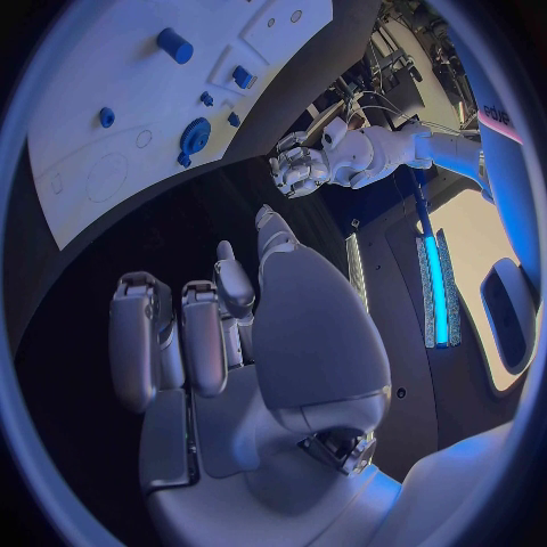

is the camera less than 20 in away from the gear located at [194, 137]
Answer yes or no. Yes
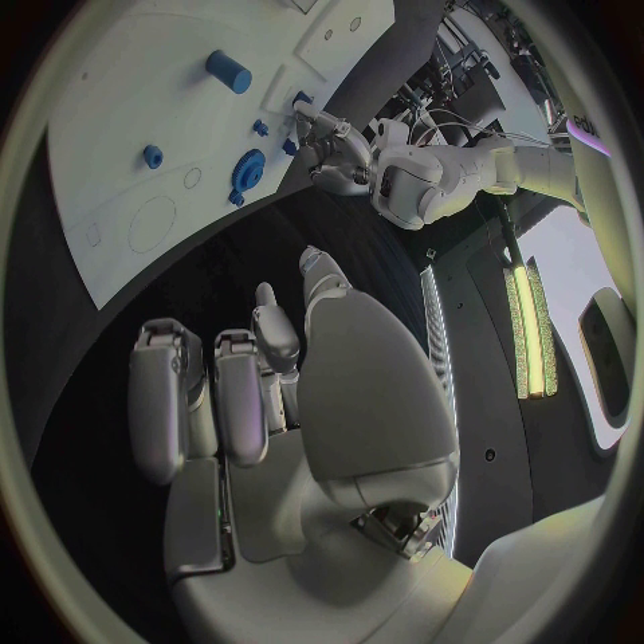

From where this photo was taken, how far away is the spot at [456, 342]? 56.5 in
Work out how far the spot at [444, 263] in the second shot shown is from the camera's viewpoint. 87.0 in
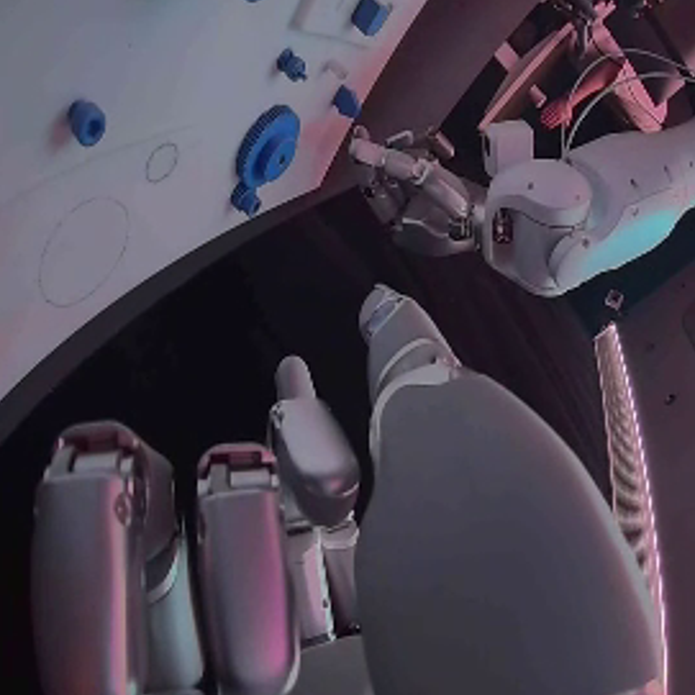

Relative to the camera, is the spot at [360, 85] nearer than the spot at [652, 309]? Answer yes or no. Yes
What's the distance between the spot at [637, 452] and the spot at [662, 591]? 27.6 in
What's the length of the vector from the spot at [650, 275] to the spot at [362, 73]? 113.9 in
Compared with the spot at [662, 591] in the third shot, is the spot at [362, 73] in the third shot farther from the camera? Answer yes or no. No
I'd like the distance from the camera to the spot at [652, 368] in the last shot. 64.2 in
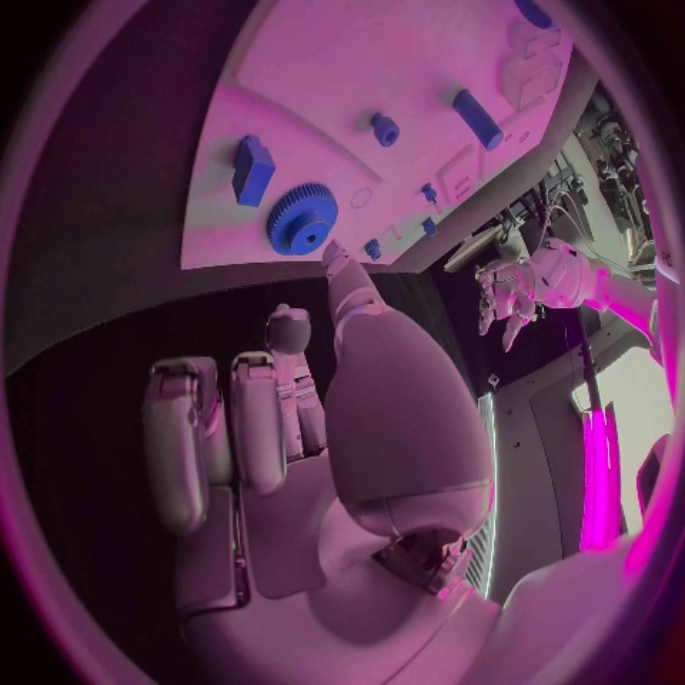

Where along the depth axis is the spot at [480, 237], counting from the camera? 49.9 in
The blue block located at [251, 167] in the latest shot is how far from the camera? 2.6 in
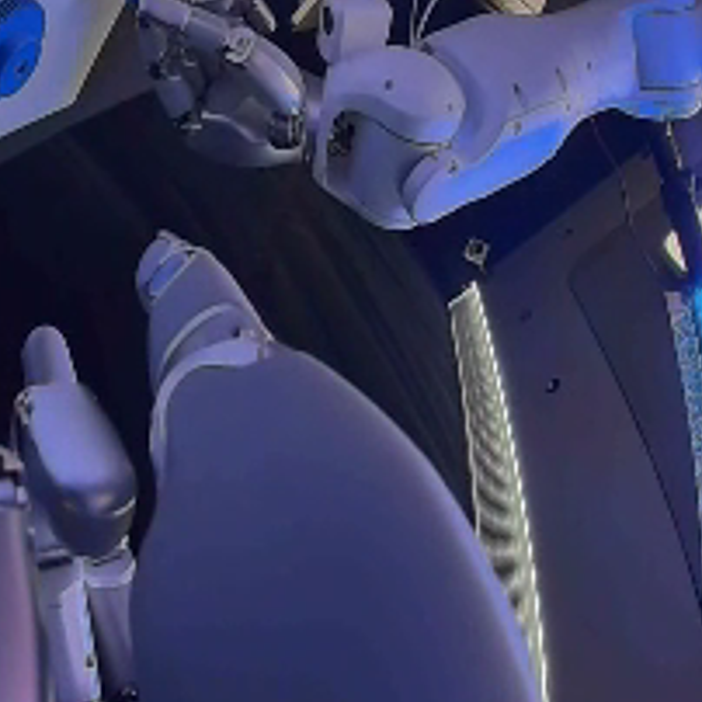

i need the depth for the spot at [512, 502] 71.2 in
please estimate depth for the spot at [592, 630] 51.5 in
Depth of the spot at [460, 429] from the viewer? 87.9 in
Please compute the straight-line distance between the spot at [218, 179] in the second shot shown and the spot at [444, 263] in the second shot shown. 113.6 in
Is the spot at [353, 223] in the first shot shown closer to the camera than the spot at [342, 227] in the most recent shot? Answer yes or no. No
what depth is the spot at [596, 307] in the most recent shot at 86.0 in
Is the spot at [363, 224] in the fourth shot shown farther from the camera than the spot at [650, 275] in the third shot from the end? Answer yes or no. No
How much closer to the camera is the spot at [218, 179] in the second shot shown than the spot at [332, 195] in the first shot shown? 86.5 in
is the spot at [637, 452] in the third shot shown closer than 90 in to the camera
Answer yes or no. Yes
